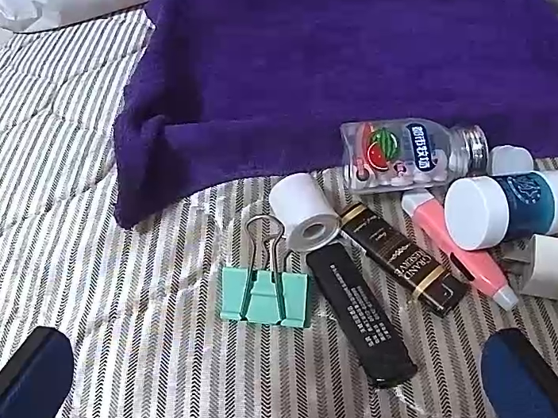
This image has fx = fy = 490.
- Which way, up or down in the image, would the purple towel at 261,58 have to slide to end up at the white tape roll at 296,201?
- Down.
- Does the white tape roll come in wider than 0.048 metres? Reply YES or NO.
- NO.
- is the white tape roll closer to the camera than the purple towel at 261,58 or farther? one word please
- Closer.
